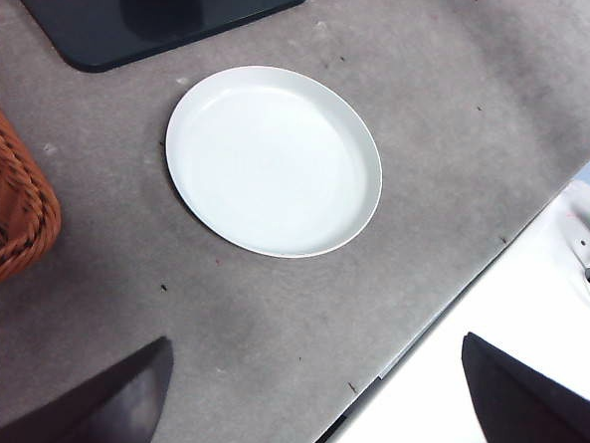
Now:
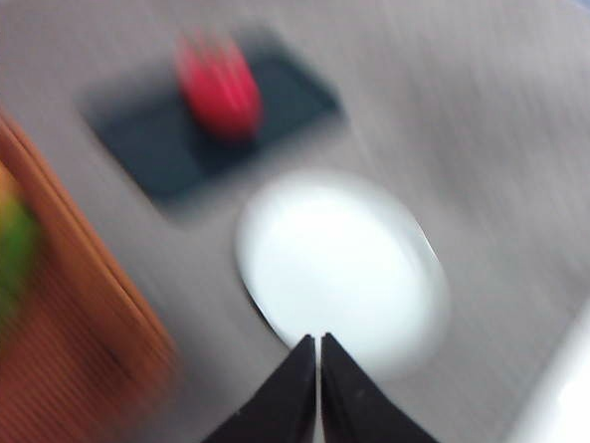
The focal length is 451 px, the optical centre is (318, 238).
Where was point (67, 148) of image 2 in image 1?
out of view
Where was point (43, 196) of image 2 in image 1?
out of view
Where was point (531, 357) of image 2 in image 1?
[455, 272]
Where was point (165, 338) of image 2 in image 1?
[58, 209]
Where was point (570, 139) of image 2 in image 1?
[534, 57]
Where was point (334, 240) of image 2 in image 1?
[274, 125]
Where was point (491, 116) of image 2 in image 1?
[462, 16]
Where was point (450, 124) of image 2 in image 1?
[418, 16]
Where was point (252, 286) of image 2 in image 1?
[173, 163]
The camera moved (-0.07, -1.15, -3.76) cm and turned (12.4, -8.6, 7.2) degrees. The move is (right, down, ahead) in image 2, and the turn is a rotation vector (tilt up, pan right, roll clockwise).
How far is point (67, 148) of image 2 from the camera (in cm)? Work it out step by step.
Same point in image 1: out of view, so can't triangulate
Estimated depth ~ 48.4 cm
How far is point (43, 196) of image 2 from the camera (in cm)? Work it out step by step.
Same point in image 1: out of view, so can't triangulate
Estimated depth ~ 37.8 cm
